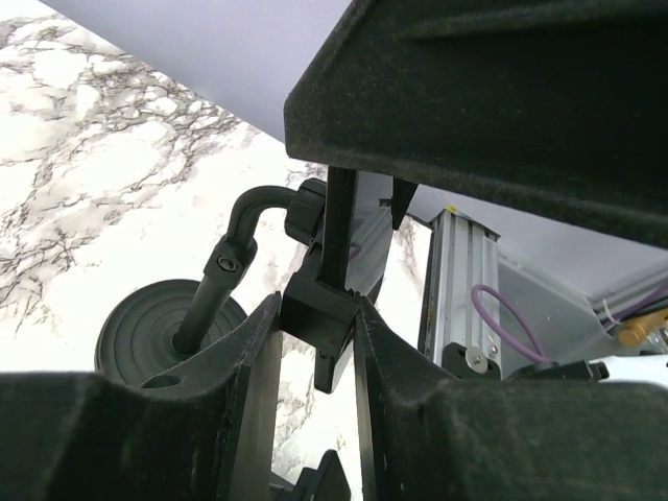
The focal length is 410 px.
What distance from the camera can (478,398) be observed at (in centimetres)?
3.3

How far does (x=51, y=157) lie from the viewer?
337 mm

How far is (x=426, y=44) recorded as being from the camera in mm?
63

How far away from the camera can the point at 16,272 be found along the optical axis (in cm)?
28.1

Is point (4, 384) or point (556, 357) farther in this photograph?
point (556, 357)

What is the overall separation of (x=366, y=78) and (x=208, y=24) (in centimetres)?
45.5

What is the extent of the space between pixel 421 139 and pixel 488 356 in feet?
1.412

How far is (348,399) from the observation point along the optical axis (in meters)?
0.350

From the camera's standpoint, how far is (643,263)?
54.9cm

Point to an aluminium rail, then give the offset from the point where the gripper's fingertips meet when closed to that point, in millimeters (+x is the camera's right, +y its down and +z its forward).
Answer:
(459, 292), offset (154, 26, 340)

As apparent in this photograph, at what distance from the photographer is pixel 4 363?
252 mm

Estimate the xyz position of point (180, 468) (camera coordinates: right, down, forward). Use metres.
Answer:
(-0.021, 0.028, 0.054)

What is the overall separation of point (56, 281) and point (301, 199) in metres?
0.242

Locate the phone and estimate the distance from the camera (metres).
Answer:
(363, 235), 0.135 metres

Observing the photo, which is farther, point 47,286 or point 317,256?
point 47,286

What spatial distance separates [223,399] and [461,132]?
57 mm

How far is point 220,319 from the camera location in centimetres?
32.3

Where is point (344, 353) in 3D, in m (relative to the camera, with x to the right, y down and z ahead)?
(0.003, 0.034, 0.143)

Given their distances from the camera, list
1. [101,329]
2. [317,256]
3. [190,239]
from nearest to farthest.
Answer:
[317,256]
[101,329]
[190,239]
